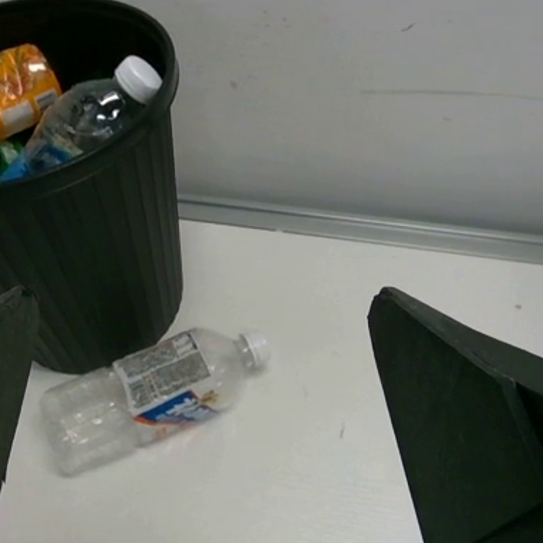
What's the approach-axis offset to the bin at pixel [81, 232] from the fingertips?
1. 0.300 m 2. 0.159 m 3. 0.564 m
2
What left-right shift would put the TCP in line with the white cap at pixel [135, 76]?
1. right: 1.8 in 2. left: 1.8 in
2
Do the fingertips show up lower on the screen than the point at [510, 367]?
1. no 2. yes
1
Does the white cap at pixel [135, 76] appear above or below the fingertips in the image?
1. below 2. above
2
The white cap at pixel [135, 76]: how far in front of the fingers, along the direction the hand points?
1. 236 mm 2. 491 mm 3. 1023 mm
1
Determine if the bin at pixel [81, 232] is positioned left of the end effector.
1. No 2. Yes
2
